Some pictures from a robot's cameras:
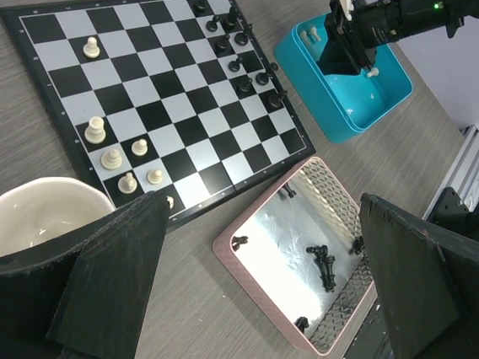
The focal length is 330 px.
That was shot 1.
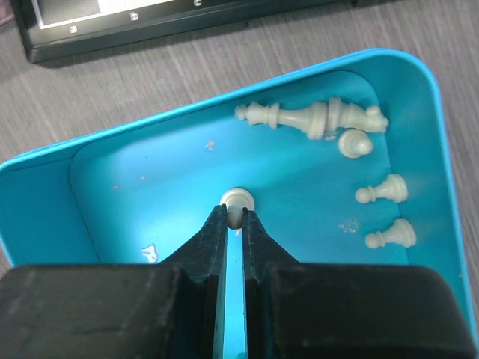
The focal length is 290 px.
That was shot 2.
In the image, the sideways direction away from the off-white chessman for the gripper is left.
